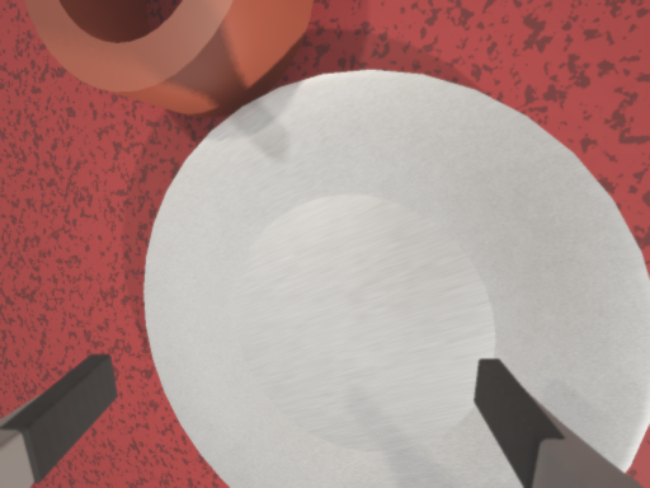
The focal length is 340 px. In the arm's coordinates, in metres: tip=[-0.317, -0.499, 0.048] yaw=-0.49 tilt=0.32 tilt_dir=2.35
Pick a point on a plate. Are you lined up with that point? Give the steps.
Plate: pixel (390, 287)
Going straight down, the gripper lands at: (359, 296)
Offset right in the picture: about 0.013 m
Offset up in the picture: about 0.005 m
Picture right, in the arm's axes = (cos(yaw), sin(yaw)) = (cos(-0.49), sin(-0.49)) = (0.882, -0.471)
Picture up, in the arm's axes = (-sin(yaw), cos(yaw)) = (0.471, 0.882)
Move = offset right * picture right + offset up * picture up = 0.013 * (0.882, -0.471) + 0.005 * (0.471, 0.882) = (0.014, -0.002) m
New position = tip + move = (-0.317, -0.499) + (0.014, -0.002) = (-0.303, -0.501) m
Distance to move = sqrt(0.014^2 + (-0.002)^2) = 0.014 m
Lined up (within 0.02 m)? 0.014 < 0.02, so yes
